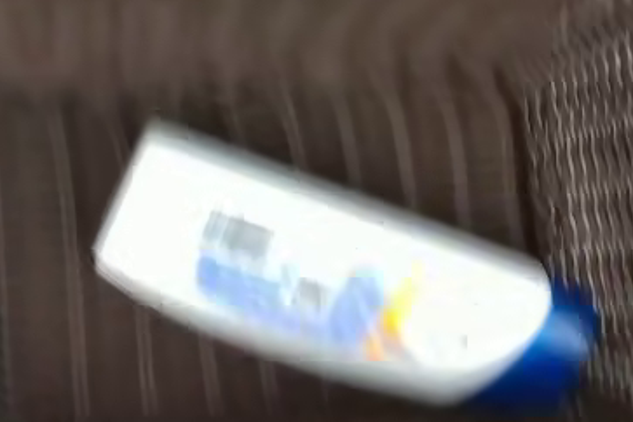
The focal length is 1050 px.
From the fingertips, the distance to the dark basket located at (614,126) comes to thirty centimetres.
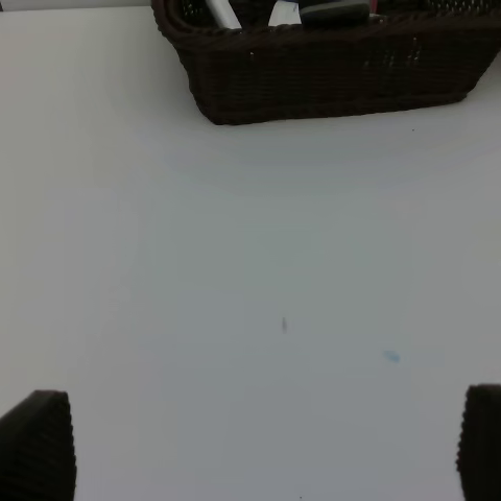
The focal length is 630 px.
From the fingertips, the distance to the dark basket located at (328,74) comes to thirty-eight centimetres.
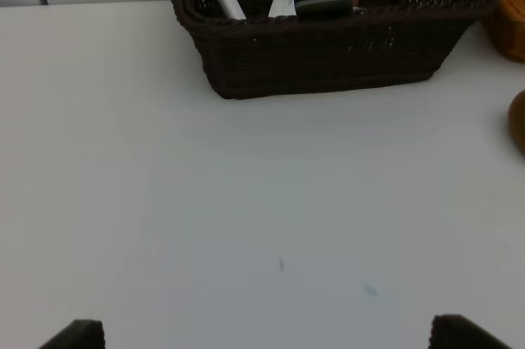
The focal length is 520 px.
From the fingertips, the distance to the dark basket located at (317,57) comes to thirty-three centimetres.
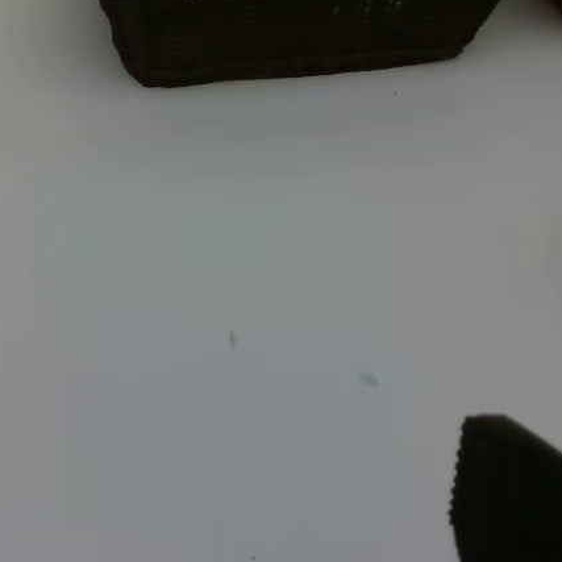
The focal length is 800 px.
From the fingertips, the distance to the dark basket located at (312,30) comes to thirty-eight centimetres.
